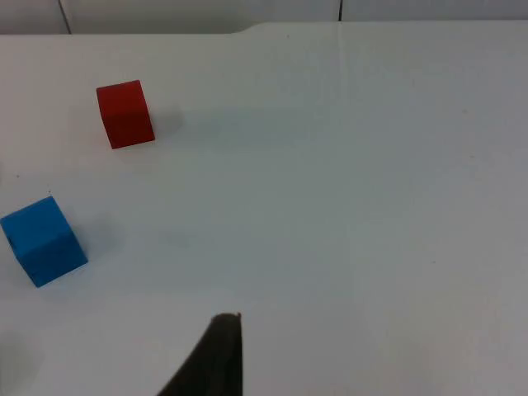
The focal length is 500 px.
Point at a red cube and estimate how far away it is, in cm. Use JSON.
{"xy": [124, 112], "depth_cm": 53.5}
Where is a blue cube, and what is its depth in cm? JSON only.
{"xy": [44, 240], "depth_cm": 42.9}
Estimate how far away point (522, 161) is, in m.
0.539
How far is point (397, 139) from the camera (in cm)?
56.8
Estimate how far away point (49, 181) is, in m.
0.538
